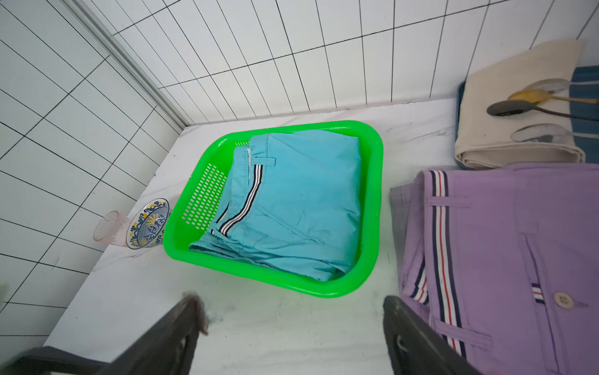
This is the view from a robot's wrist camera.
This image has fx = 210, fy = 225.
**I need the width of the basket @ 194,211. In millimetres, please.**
Approximately 265mm.

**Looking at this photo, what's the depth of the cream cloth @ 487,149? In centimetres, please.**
Approximately 31.4cm.

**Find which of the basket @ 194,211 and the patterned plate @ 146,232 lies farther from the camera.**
The patterned plate.

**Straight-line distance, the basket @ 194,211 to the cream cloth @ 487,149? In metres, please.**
Approximately 0.525m.

